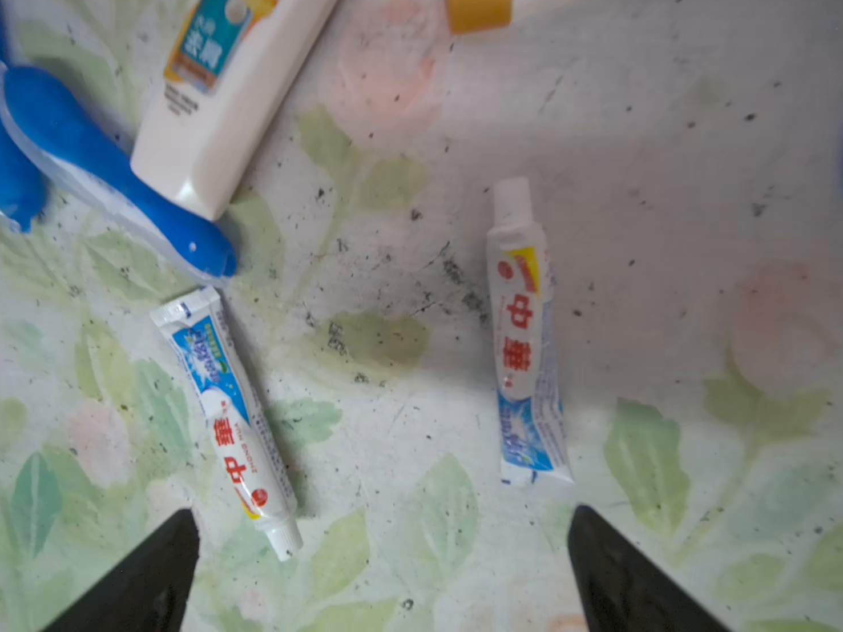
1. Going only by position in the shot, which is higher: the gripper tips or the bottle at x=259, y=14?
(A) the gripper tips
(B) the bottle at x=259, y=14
(B)
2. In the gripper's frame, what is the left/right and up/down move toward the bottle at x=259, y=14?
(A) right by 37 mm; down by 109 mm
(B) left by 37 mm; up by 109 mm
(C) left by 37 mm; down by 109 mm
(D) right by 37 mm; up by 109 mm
(B)
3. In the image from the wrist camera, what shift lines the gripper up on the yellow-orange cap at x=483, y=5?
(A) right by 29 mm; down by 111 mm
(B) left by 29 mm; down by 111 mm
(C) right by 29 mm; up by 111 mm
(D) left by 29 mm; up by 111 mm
(C)
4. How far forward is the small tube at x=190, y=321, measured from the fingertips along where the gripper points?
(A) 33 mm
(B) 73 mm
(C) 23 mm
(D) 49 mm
(B)
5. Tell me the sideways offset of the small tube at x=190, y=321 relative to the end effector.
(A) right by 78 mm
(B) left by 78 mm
(B)
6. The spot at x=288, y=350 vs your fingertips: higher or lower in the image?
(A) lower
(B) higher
(B)
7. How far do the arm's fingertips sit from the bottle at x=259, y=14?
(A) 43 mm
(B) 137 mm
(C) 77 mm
(B)
